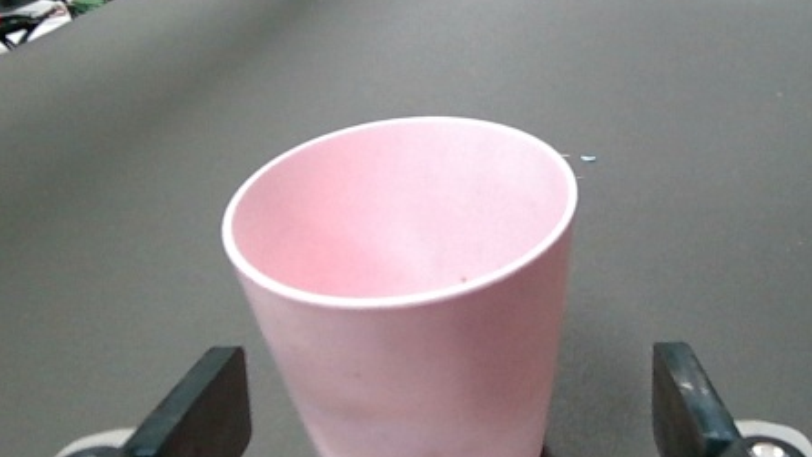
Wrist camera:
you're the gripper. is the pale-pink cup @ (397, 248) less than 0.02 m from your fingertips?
nope
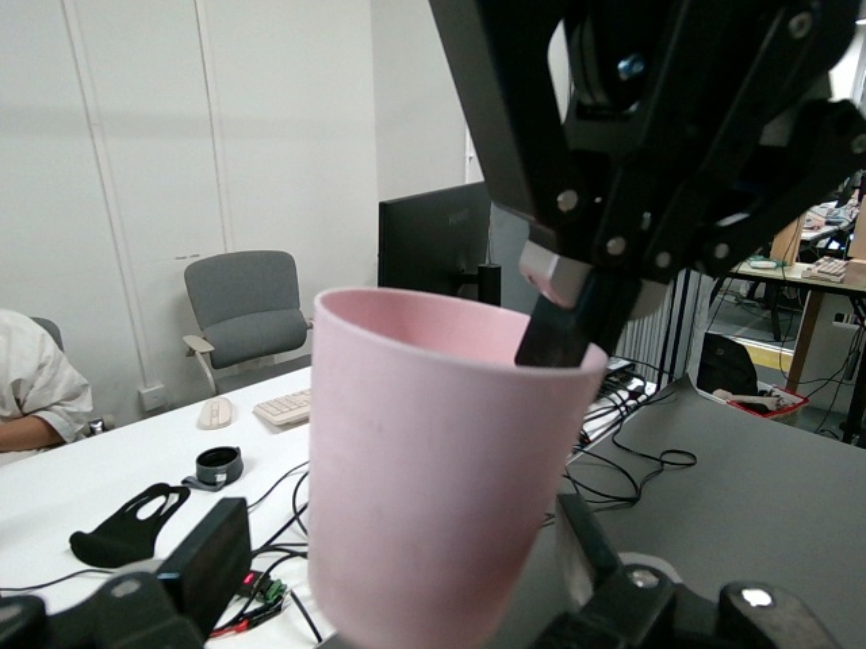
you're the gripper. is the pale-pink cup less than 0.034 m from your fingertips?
nope
